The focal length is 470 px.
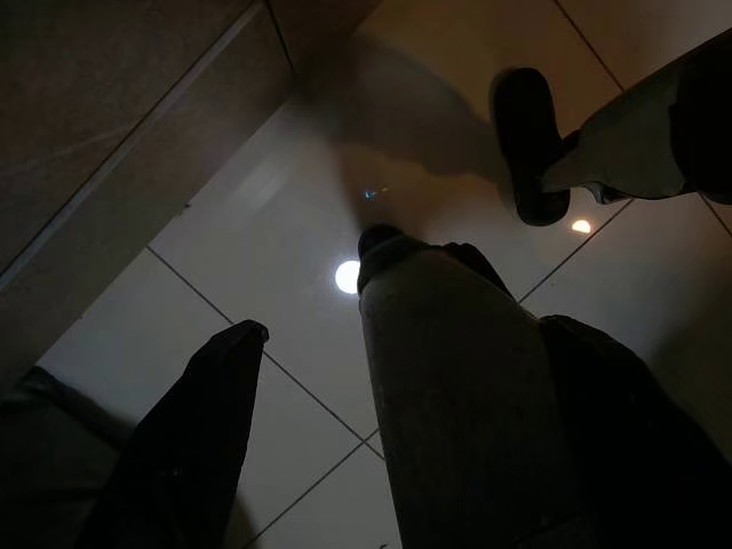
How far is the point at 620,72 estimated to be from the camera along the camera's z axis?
0.559 meters

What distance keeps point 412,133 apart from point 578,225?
0.813 ft

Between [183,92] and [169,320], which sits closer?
[183,92]

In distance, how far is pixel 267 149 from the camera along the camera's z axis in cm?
55.6

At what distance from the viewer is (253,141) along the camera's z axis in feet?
1.811

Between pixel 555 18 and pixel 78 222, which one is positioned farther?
pixel 555 18

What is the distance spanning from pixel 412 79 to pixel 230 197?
0.854 feet

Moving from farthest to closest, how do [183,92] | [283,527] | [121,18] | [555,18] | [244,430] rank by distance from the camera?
[283,527] > [555,18] > [183,92] > [121,18] > [244,430]

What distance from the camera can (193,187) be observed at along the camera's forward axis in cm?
51.8

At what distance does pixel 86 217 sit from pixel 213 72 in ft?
0.442

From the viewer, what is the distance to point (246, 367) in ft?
0.322

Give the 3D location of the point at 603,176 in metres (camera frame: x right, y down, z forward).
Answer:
(0.198, -0.080, 0.393)

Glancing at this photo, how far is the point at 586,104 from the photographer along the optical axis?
1.865 feet

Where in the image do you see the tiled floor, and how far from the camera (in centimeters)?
(285,297), 60.8 centimeters

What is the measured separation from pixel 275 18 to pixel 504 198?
370 mm

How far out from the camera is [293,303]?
61.1 cm

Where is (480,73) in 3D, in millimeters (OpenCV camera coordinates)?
(132, -235, 552)

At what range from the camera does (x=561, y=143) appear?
523mm
